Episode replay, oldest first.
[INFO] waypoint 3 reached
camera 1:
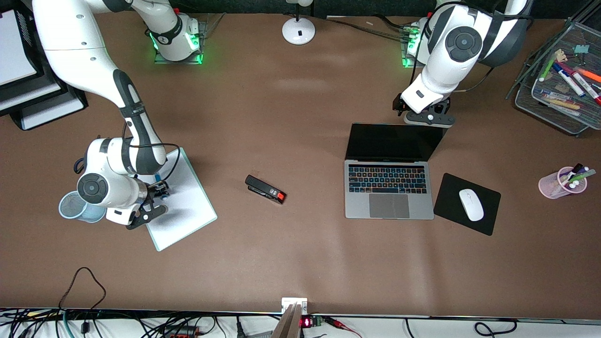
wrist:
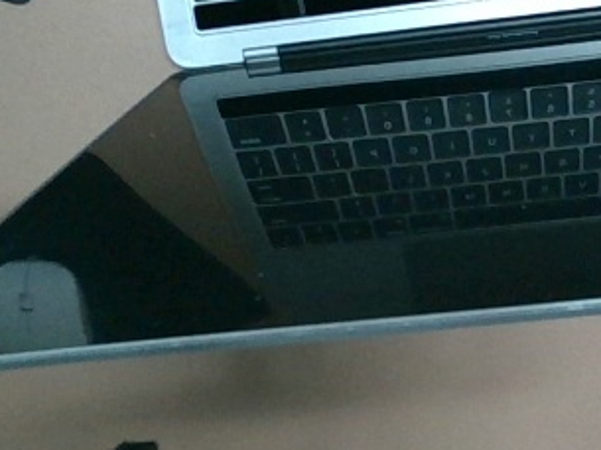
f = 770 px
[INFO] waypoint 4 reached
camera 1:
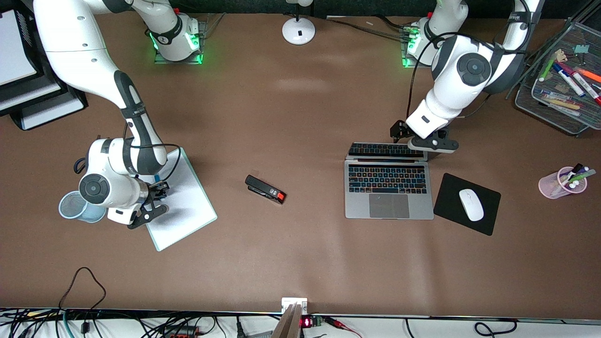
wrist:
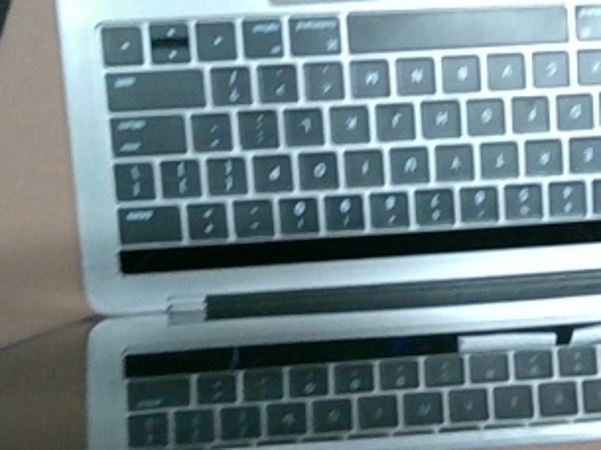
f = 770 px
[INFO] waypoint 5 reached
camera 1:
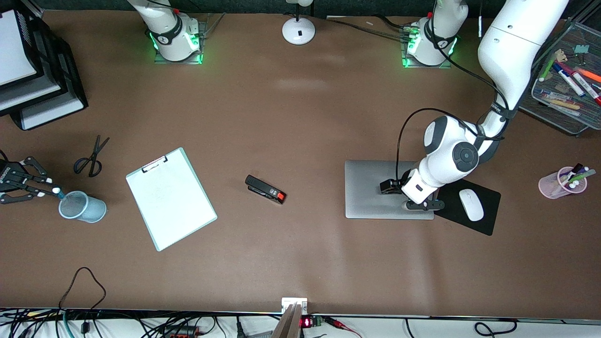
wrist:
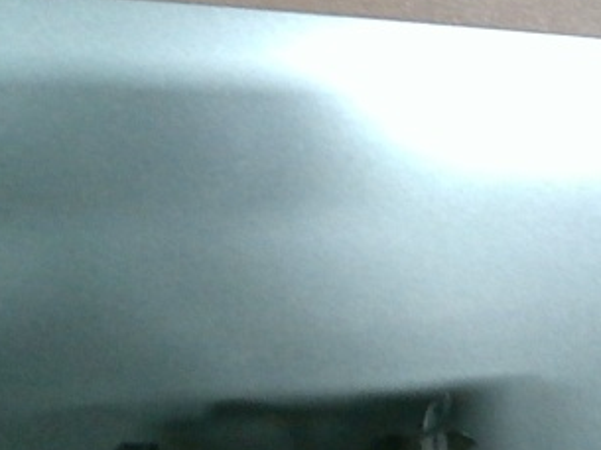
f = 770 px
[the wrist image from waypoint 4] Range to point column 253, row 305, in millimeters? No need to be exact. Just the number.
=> 332
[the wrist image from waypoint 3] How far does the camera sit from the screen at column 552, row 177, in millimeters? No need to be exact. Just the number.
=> 193
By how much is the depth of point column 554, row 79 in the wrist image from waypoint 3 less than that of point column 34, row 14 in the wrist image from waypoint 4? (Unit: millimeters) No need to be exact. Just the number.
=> 71
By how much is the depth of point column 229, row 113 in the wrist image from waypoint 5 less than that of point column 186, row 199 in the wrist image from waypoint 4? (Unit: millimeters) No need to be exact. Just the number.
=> 160
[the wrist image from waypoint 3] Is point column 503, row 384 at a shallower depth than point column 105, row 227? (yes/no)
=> no
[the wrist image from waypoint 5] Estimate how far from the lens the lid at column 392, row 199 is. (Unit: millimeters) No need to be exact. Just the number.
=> 174
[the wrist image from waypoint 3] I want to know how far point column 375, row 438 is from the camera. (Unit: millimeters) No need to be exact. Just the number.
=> 386
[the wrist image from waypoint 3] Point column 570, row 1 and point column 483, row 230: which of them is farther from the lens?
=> point column 570, row 1
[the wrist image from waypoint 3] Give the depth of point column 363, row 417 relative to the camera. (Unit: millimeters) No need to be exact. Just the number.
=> 384
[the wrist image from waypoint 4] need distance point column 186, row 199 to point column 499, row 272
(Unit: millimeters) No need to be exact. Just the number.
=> 135
